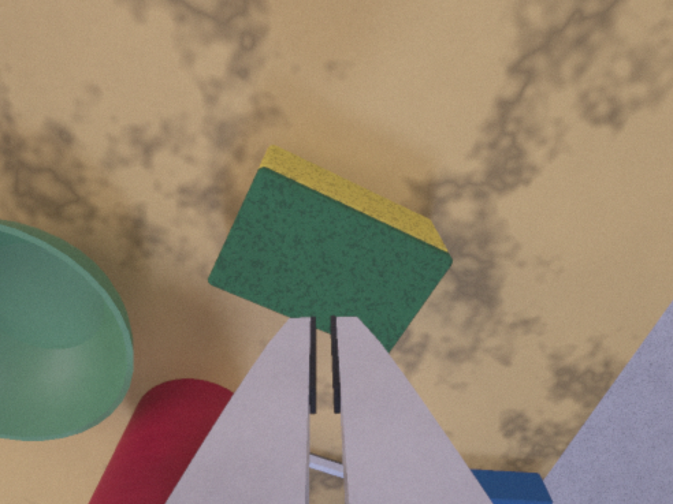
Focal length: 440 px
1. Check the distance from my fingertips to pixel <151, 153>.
0.120 m
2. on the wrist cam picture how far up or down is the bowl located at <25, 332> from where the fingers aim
0.068 m down
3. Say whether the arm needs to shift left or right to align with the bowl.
Left
